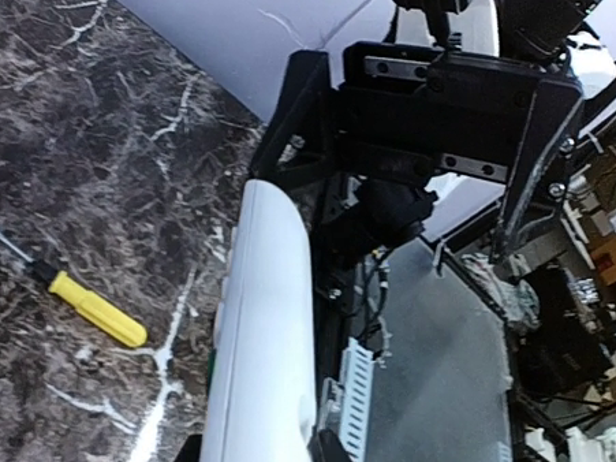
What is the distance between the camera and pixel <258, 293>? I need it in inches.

4.1 inches

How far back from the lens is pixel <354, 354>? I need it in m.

0.528 metres

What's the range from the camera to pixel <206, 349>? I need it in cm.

39.0 centimetres

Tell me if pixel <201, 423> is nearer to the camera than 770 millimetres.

yes

